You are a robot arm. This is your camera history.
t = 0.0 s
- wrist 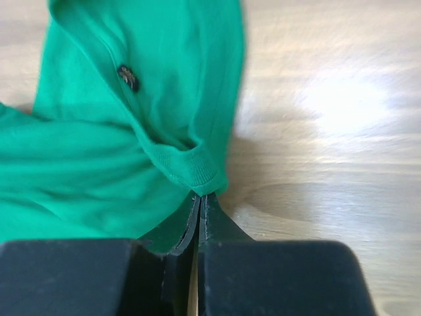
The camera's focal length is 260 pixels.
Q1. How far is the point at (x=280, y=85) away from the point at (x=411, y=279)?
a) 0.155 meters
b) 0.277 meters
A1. a

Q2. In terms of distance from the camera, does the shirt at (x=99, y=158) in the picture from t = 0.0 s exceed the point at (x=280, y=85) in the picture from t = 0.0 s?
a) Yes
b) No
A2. a

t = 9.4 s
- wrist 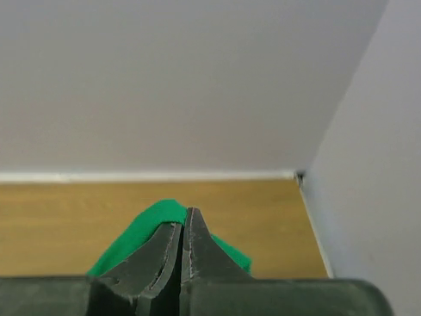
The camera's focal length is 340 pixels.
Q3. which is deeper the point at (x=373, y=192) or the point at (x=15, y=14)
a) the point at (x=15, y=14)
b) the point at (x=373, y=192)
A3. b

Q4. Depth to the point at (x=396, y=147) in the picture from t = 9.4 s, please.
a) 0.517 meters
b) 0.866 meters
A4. a

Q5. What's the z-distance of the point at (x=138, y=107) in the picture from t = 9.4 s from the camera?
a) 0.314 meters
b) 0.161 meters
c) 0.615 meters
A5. c

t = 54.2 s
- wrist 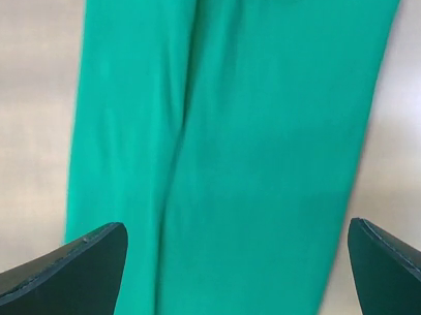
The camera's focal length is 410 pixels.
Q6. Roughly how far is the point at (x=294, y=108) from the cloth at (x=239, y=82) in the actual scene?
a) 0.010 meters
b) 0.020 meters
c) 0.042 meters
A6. c

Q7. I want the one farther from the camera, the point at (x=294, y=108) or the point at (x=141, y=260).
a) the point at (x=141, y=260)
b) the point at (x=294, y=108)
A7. a

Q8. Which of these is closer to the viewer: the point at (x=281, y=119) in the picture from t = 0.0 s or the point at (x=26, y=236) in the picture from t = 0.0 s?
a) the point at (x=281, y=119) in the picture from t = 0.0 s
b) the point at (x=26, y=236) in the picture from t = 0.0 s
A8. a

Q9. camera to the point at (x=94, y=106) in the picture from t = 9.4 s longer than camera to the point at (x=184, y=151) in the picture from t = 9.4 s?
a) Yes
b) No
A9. b

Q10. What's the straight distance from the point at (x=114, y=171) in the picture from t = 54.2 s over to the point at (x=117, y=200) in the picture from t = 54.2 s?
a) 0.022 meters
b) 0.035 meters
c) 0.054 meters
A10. a

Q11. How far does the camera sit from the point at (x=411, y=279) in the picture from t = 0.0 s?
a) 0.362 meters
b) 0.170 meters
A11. b

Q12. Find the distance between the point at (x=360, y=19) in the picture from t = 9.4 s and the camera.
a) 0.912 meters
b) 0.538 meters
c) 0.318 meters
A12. b

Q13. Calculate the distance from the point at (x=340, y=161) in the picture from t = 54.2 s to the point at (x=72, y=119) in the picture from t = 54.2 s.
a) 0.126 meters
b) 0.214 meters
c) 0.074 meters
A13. b

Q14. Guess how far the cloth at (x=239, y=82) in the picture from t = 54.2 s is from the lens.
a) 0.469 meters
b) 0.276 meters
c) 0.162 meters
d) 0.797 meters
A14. b

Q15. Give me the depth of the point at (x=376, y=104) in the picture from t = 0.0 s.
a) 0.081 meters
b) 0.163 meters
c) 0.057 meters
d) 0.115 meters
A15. b

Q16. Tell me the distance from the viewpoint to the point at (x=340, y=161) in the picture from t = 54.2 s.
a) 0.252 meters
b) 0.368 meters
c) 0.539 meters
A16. a

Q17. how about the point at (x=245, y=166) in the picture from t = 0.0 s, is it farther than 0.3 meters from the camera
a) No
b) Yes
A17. a

